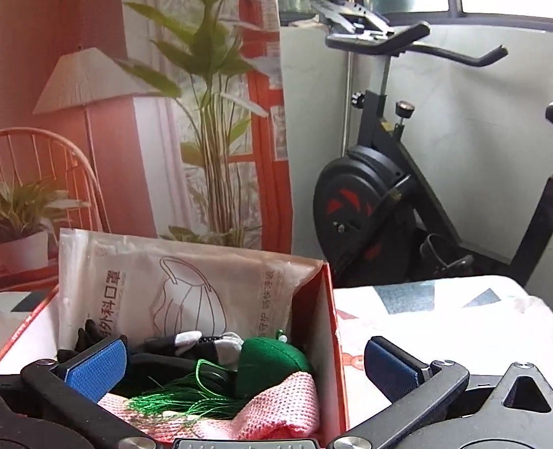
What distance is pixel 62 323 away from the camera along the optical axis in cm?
34.5

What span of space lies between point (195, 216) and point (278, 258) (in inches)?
22.46

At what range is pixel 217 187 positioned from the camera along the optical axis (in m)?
0.904

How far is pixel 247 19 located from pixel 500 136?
77.7 cm

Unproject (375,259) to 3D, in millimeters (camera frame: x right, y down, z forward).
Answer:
(318, 107, 1137)

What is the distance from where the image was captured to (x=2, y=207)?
2.107 ft

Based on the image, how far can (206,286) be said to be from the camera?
14.46 inches

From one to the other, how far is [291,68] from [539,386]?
1337 mm

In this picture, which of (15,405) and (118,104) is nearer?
(15,405)

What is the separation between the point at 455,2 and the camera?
1011mm

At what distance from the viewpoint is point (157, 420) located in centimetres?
24.7

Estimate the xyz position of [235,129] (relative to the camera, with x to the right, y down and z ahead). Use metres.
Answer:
(-0.097, -0.237, 0.880)

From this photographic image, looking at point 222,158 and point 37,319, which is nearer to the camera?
point 37,319

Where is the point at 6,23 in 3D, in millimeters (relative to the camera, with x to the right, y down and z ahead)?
(-547, -443, 521)

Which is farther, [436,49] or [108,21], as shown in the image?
[436,49]

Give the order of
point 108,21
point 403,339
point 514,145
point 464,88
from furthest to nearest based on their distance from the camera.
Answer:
point 464,88 > point 514,145 > point 108,21 > point 403,339

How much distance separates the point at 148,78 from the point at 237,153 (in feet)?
0.960

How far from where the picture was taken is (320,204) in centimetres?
131.8

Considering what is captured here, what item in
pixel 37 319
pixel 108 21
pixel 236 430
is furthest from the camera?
pixel 108 21

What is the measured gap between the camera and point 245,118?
0.883m

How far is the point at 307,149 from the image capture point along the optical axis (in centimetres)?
138.3

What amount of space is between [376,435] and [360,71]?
1459mm

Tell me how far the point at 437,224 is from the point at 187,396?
2.687ft
